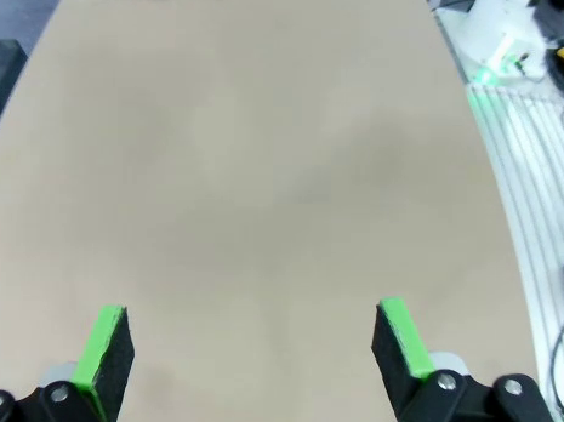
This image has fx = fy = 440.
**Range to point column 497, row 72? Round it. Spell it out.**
Thirty inches.

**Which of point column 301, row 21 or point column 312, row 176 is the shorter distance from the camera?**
Point column 312, row 176.

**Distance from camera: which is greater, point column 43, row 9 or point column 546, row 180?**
Point column 43, row 9.

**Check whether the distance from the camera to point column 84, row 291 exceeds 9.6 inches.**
Yep.

